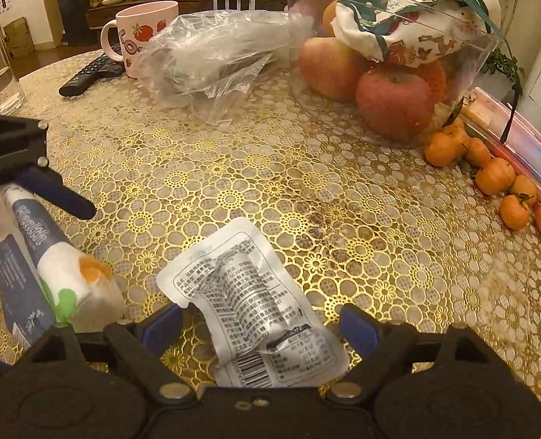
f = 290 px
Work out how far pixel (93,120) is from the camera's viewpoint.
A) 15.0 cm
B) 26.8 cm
B
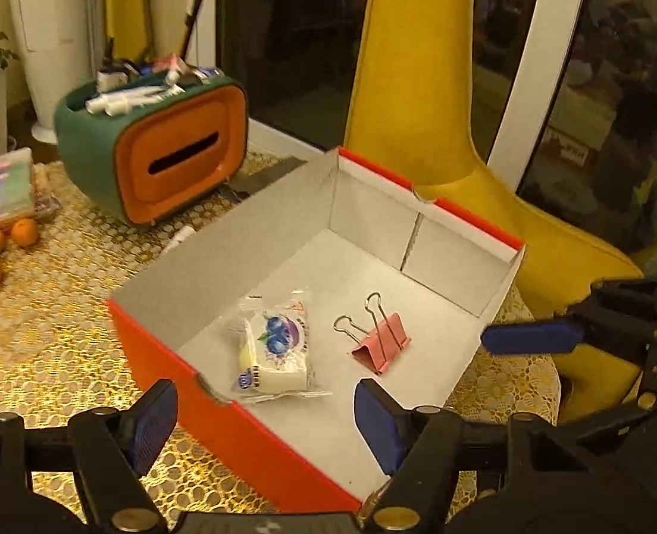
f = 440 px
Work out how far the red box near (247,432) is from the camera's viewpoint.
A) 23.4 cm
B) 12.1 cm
A
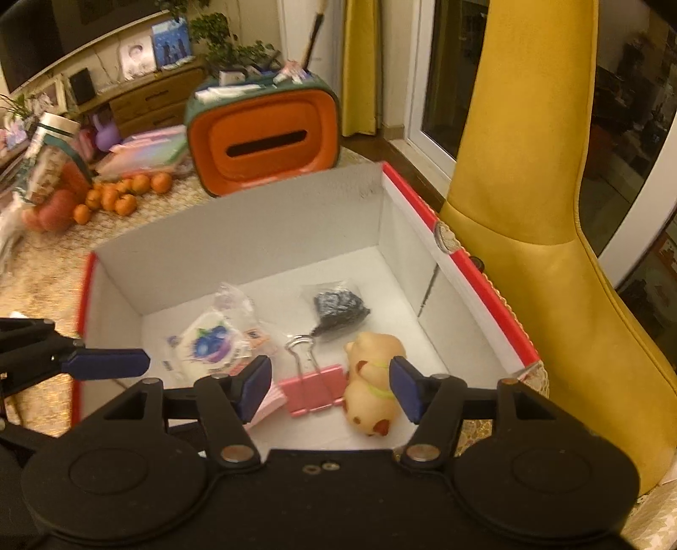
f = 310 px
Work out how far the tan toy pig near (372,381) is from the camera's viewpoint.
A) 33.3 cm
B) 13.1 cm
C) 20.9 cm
C
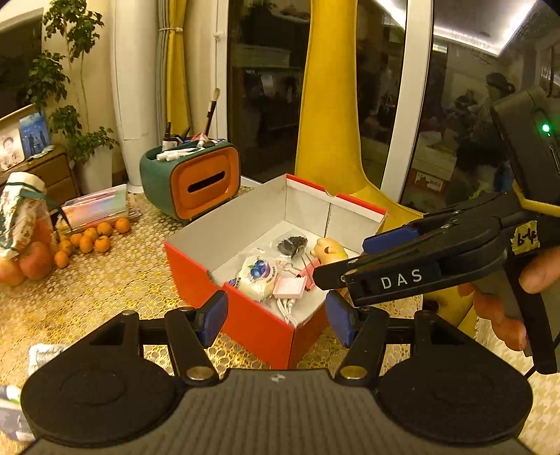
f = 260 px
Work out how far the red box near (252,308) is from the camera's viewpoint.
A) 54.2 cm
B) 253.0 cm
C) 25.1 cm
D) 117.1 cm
C
